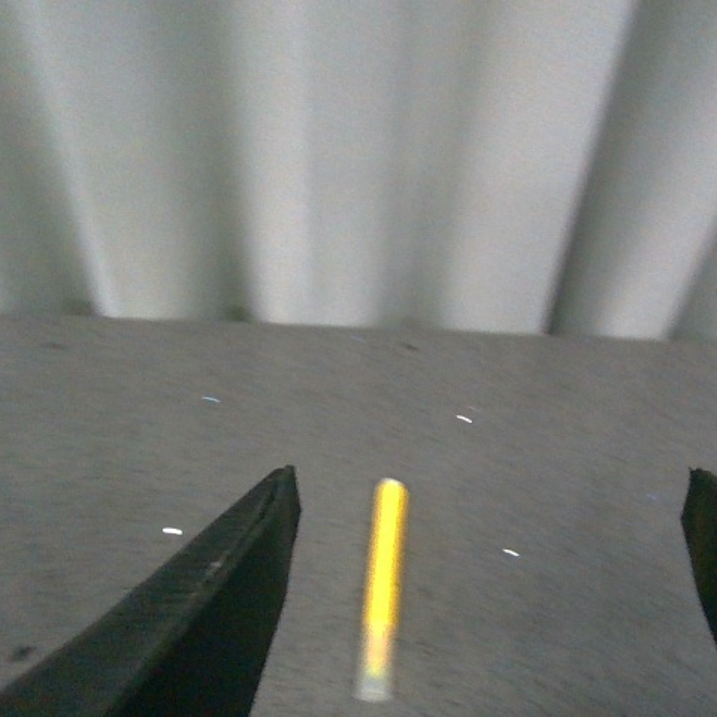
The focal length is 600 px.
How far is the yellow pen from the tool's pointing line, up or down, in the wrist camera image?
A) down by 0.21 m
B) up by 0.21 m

A

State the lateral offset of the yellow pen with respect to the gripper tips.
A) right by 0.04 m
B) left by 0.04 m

B

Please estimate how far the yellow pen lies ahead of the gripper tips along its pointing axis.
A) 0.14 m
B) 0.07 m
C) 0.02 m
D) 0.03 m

A

